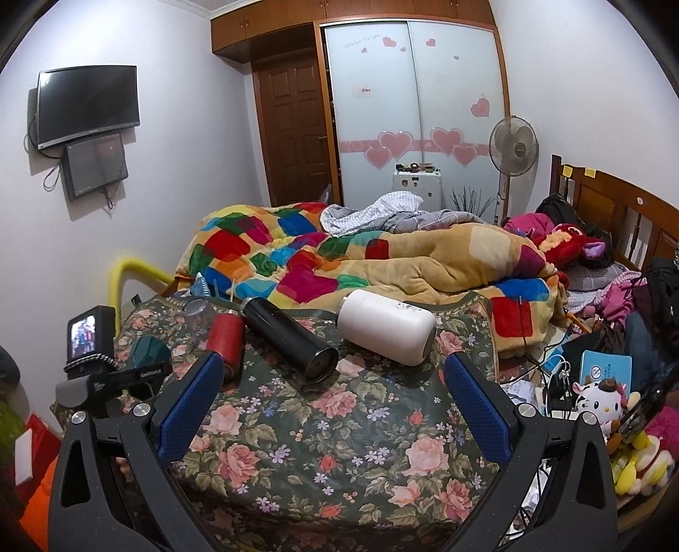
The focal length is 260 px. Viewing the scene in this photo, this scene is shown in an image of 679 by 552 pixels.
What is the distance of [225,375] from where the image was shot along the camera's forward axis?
0.368 m

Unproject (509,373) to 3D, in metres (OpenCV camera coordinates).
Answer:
(0.414, 0.216, 0.480)

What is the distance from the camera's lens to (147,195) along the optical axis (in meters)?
1.315

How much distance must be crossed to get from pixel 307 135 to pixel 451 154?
1526 millimetres

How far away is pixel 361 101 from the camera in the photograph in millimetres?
1769

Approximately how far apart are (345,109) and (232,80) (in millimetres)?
1383

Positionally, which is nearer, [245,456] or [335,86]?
[245,456]

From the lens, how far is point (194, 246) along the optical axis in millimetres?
932

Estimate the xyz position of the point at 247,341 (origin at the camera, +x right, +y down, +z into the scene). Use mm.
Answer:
(-153, 112, 454)

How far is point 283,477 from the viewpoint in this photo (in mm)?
244

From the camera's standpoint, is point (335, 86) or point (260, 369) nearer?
point (260, 369)

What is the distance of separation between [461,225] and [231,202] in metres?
2.228

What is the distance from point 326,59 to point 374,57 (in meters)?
0.399

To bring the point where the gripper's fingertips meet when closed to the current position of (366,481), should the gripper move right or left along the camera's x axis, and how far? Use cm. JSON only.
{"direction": "right", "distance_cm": 3.9}

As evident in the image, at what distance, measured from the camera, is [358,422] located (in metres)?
0.301

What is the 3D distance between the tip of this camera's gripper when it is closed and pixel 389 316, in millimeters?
235

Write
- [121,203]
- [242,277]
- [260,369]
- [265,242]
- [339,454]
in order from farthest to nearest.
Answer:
[121,203], [265,242], [242,277], [260,369], [339,454]

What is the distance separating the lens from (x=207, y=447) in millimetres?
278

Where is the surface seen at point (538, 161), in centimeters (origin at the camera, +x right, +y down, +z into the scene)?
(145.5, -83.5, 126.7)

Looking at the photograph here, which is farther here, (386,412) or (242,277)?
(242,277)

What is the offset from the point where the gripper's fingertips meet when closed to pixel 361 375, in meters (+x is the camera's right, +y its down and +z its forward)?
(0.042, 0.103, 0.236)

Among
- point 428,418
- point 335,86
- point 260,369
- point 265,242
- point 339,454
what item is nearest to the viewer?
point 339,454

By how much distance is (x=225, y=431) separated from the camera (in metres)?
0.301

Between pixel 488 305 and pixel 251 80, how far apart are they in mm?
3185

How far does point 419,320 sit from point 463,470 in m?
0.208

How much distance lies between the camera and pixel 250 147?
2619 mm

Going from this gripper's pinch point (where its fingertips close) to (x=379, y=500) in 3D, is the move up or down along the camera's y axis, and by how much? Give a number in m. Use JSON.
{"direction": "down", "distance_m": 0.203}
